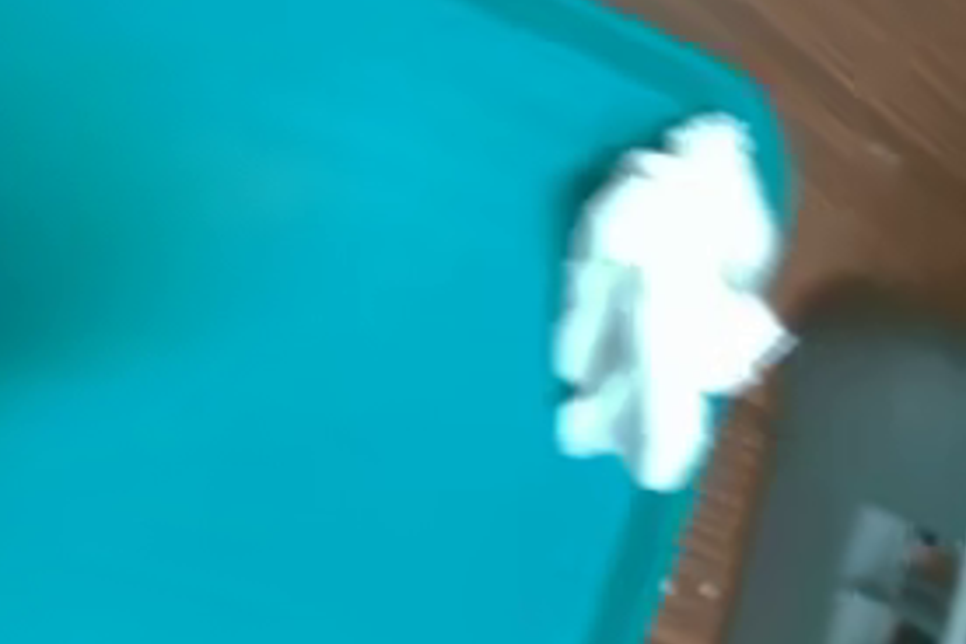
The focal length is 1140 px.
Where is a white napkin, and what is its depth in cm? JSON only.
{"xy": [670, 330], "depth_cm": 37.6}
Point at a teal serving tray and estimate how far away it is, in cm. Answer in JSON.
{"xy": [148, 558], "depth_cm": 34.9}
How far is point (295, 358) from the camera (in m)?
0.354
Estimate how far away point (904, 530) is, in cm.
39.8
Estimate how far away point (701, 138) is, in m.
0.381
